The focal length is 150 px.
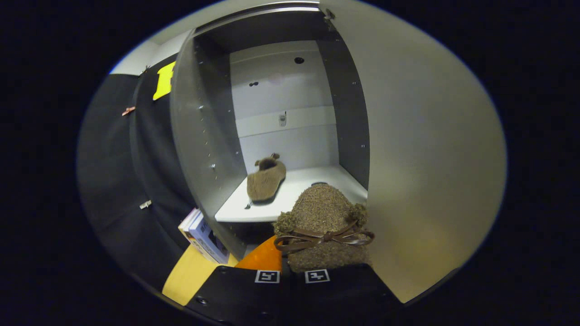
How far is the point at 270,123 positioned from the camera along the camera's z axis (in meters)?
0.484

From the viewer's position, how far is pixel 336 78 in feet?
1.109

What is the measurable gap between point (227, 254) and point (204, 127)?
519 mm

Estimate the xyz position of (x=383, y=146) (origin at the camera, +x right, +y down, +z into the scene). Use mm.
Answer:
(136, -39, 194)

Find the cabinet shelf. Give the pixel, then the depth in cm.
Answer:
(294, 192), 35.1 cm

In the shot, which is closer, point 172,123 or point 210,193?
point 172,123

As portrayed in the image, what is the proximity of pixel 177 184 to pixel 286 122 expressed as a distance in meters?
0.656

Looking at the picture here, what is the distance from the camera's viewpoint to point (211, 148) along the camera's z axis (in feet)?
1.022

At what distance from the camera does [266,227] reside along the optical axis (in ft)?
1.516

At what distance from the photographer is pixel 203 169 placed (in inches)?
10.57

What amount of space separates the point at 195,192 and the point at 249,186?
0.373ft

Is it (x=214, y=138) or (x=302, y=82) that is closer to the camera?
(x=214, y=138)

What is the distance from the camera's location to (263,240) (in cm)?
40.0

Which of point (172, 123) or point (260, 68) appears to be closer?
point (172, 123)

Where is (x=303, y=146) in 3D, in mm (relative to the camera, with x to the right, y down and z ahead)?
(34, -89, 518)

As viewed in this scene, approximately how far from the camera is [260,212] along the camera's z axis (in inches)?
11.03

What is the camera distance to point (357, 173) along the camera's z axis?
36.0 cm

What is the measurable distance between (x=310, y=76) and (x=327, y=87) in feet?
0.251
